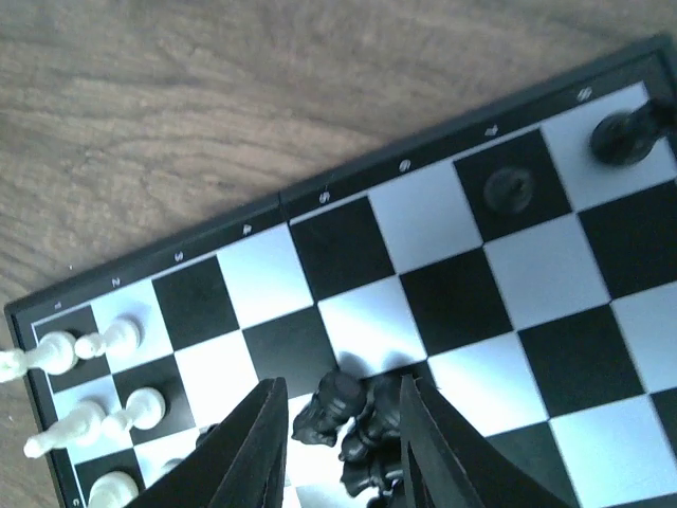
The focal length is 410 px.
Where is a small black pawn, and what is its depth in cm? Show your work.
Position in the image: (509, 187)
Edges: (483, 191), (533, 191)
Span in pixels = 533 - 483 = 50 px
Physical span ~ 1.6 cm
Depth = focal length * physical span / span in pixels = 410 * 1.6 / 50 = 13.1 cm
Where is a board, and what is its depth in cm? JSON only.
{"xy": [374, 269], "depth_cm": 15.2}
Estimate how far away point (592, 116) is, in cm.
13.7
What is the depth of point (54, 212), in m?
0.200
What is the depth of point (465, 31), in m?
0.161
